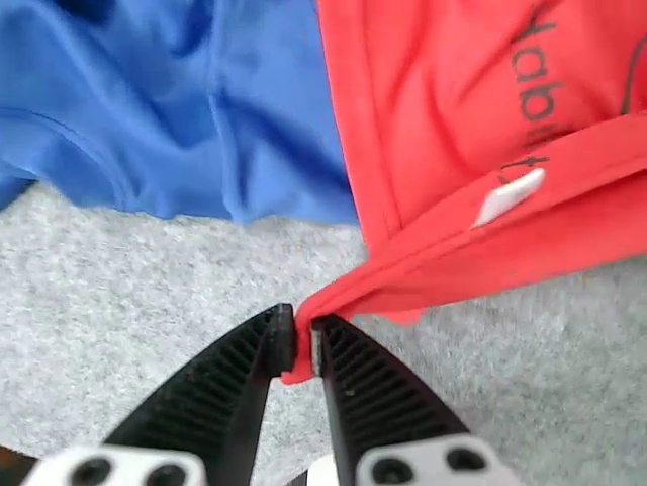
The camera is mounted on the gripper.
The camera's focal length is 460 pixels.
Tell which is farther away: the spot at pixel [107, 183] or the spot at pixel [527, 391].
spot at pixel [527, 391]
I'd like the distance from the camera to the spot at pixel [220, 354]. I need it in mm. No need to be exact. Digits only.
107
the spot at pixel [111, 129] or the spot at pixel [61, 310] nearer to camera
spot at pixel [111, 129]
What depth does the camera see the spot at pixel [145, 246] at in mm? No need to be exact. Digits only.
211
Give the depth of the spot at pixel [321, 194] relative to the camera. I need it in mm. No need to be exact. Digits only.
186
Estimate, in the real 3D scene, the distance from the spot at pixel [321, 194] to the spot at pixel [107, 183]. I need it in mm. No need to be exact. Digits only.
85
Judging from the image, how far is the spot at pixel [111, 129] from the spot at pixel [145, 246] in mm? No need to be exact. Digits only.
62
